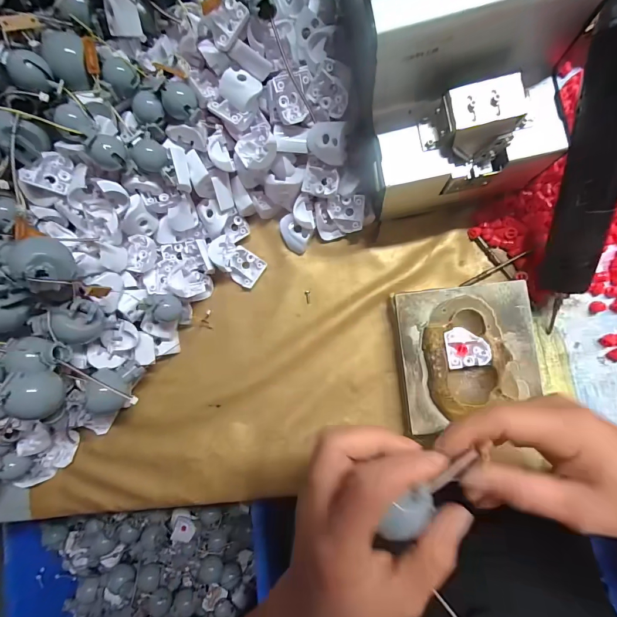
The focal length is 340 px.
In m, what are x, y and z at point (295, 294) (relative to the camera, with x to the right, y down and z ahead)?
(-0.012, -0.014, 0.323)

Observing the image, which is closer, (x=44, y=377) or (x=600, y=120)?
(x=600, y=120)

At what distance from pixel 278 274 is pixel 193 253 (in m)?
0.08

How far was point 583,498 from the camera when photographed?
165mm

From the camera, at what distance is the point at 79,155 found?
0.27m

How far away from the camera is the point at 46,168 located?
0.909ft

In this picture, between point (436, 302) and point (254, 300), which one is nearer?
point (436, 302)

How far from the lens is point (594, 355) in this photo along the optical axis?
11.22 inches

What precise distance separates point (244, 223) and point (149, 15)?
170 mm

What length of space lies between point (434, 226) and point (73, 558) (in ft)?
2.52

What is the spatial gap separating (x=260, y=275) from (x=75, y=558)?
24.78 inches

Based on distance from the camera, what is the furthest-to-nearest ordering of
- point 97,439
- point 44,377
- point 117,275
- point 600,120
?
point 97,439, point 117,275, point 44,377, point 600,120

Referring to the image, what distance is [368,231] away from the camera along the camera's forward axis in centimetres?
31.5

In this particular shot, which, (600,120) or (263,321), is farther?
(263,321)

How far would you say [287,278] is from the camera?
1.072ft

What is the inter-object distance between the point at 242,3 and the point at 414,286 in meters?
0.26

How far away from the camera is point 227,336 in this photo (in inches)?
13.13

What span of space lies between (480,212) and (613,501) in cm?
22.3

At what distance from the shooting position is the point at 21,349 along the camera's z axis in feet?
0.90

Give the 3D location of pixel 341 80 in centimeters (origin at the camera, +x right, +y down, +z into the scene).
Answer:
(2.5, -17.5, 26.1)

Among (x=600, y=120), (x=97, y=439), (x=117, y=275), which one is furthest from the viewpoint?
(x=97, y=439)

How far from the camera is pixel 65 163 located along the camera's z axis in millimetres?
278

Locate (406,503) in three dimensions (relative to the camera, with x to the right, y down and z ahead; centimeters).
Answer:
(4.6, 9.3, 16.1)
